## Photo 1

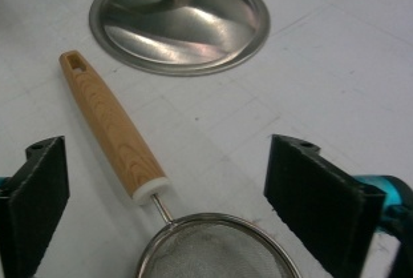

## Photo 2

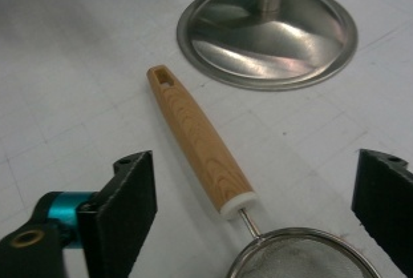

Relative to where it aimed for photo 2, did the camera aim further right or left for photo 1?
right
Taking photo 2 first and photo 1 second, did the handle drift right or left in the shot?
left
